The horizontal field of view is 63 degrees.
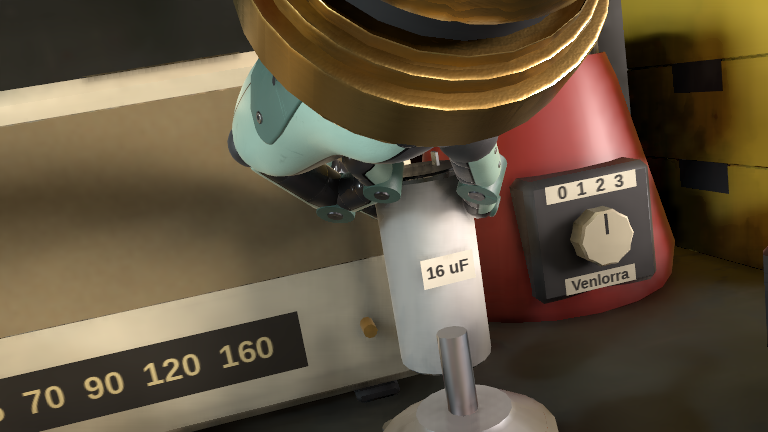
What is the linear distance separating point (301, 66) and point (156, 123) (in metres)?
0.17

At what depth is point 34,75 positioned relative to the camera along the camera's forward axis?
0.44 m

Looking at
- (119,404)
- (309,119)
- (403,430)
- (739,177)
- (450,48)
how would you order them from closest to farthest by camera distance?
1. (450,48)
2. (309,119)
3. (403,430)
4. (119,404)
5. (739,177)

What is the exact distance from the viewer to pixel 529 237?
12.85 inches

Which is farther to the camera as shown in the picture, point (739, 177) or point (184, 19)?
point (184, 19)

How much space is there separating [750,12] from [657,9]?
0.234ft

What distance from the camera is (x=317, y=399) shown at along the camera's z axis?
0.936ft

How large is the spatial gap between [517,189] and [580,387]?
0.348ft

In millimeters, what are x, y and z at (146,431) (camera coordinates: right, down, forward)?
(-100, 91, 266)

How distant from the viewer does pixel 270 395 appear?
0.900ft

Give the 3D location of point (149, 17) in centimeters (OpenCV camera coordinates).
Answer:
(-16.7, -14.1, 45.0)

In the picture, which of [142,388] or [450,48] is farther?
[142,388]

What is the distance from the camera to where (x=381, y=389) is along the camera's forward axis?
0.29m

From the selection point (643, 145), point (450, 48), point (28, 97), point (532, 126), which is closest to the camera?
point (450, 48)

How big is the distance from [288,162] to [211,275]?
0.12 metres

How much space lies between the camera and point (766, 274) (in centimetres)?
18.7

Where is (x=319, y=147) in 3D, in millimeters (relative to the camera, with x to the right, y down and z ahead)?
(-15, -16, 147)

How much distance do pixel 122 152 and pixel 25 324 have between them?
0.256 ft

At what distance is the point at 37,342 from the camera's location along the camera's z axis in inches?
9.90

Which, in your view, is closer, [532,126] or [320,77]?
[320,77]

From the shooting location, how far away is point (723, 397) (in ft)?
0.80

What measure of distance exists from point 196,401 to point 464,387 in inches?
5.88

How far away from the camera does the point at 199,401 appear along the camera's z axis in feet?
0.88
